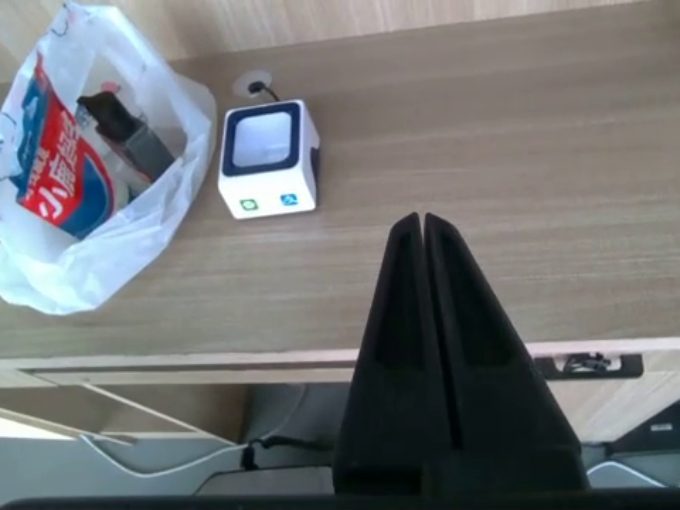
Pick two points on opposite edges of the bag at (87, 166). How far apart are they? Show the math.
Physical span ≈ 32.0 cm
Opposite edges: (10, 302), (154, 51)
Apparent span = √((154 − 10)² + (302 − 51)²) = 289 px
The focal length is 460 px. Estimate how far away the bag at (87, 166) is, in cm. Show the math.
Distance from the camera = focal length × physical span / apparent span = 460 × 32.0 / 289 = 50.9 cm
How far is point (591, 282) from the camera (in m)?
0.412
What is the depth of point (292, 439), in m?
1.029
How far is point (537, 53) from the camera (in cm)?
60.6
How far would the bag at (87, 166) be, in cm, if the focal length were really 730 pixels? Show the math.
Distance from the camera = focal length × physical span / apparent span = 730 × 32.0 / 289 = 80.8 cm
